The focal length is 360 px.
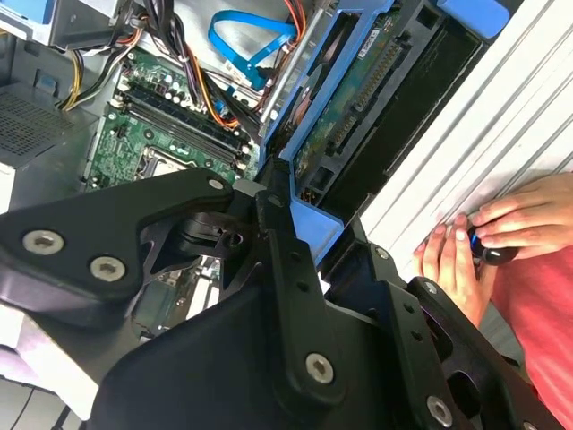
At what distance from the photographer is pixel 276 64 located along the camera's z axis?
0.346 m

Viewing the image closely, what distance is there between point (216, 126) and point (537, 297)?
0.570 meters

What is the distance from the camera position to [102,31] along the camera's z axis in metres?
0.294

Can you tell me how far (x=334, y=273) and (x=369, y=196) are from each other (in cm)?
3.3

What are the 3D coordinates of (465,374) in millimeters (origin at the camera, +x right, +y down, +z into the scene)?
(50, 45, 97)

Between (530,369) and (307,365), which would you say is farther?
(530,369)

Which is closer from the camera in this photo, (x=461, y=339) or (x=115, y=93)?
(x=461, y=339)

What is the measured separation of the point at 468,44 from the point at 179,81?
33.3cm

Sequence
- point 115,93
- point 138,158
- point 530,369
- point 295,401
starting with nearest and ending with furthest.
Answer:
point 295,401
point 115,93
point 138,158
point 530,369

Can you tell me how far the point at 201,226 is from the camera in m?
0.108

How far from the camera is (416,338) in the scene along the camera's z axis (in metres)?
0.087

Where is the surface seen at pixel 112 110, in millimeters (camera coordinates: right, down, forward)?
(-195, -115, 397)

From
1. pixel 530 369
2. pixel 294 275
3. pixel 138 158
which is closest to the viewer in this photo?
pixel 294 275

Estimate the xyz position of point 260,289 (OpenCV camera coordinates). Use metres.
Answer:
(-0.006, 0.019, 0.086)

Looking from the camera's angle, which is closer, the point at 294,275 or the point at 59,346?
the point at 59,346

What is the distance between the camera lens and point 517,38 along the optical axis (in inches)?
14.91

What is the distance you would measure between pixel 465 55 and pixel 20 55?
0.450 meters

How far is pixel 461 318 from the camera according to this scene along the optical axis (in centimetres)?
11.0

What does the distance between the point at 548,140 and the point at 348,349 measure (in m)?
0.487

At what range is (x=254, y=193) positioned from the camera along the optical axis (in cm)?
12.3

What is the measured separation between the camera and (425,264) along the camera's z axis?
1.635ft

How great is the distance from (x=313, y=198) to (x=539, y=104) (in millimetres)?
415

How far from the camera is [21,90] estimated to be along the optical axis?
14.86 inches
